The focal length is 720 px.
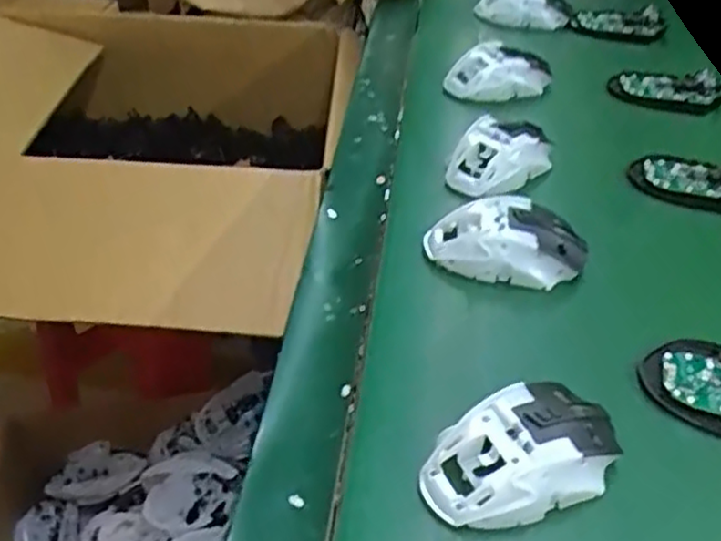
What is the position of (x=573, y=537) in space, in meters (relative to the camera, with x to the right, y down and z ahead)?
(0.115, 0.144, 0.386)

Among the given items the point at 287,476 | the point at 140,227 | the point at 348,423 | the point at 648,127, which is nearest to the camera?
the point at 287,476

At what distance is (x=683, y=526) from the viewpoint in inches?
15.76

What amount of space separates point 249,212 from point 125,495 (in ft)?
1.27

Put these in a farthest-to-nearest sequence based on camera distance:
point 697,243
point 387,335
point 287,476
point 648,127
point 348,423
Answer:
point 648,127 > point 697,243 > point 387,335 > point 348,423 > point 287,476

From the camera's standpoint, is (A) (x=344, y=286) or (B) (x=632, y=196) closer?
(A) (x=344, y=286)

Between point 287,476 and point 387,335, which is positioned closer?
point 287,476

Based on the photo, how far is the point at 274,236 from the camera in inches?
25.90

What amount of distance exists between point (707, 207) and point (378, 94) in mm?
323

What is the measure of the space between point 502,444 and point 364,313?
14.8 centimetres

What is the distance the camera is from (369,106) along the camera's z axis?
2.312ft

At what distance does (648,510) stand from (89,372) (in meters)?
1.12

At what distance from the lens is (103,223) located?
0.97 meters

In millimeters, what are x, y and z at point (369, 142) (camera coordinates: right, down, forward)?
(8, -118, 660)

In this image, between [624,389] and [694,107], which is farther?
[694,107]

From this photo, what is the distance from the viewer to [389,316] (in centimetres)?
49.7

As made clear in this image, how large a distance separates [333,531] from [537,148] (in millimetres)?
379

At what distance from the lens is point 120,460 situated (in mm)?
885

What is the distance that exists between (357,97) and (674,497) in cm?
47.2

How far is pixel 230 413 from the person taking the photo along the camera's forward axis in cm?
85.1

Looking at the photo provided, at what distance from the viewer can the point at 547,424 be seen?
38.8cm

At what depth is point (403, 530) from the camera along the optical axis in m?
0.39

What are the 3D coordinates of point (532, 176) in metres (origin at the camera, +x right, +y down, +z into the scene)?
(0.148, -0.081, 0.615)
